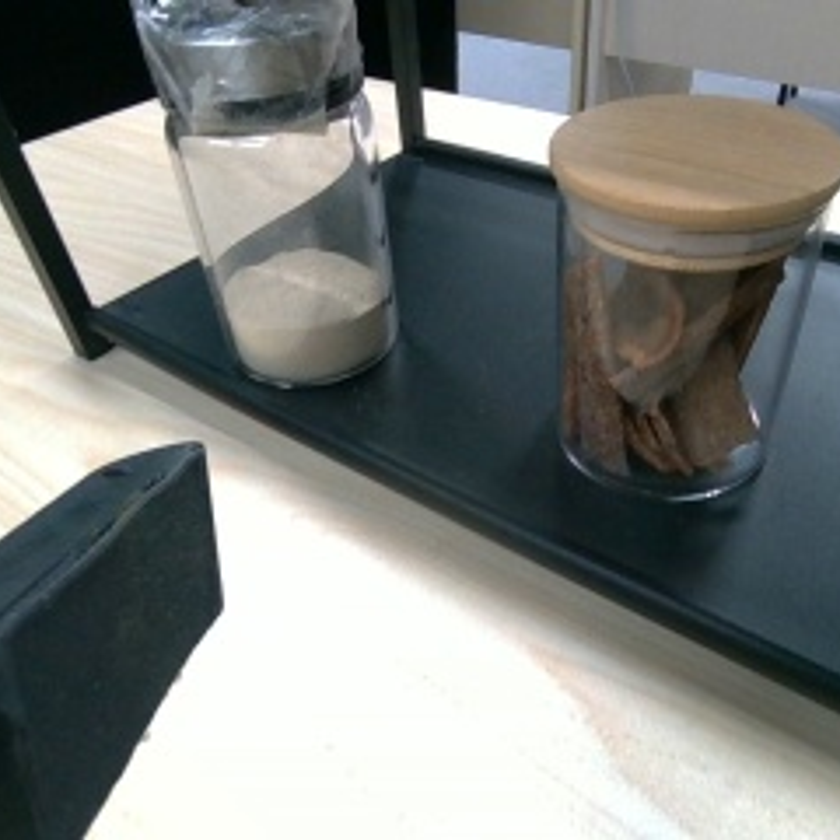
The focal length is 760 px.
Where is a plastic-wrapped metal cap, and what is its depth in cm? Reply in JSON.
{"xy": [253, 61], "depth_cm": 18.5}
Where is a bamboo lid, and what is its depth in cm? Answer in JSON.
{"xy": [701, 166], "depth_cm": 16.5}
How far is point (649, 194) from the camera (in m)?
0.156
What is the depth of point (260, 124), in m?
0.194
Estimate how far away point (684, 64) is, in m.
1.545
